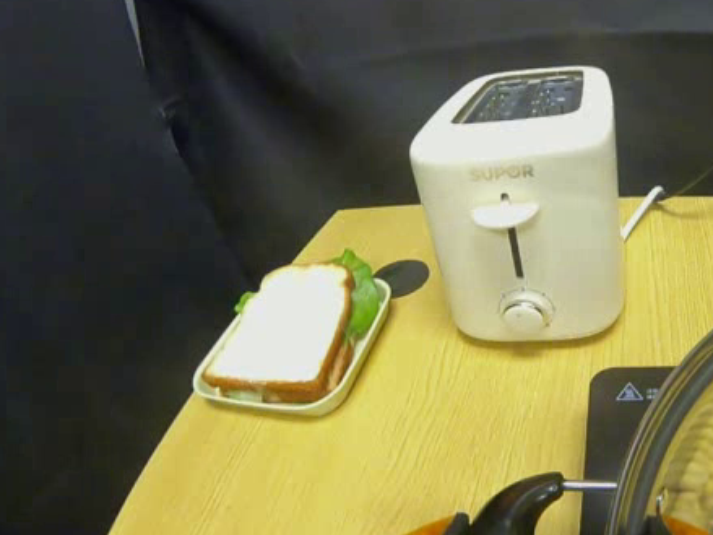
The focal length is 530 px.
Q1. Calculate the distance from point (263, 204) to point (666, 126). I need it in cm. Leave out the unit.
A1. 51.0

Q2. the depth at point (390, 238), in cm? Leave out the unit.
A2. 52.1

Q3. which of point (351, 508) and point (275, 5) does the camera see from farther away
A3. point (275, 5)

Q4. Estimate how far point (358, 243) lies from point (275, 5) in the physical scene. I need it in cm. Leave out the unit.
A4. 33.7

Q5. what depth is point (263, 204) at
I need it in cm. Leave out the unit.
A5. 70.0

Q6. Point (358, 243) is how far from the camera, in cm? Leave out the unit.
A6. 53.2

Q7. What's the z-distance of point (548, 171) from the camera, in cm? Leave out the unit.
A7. 25.7

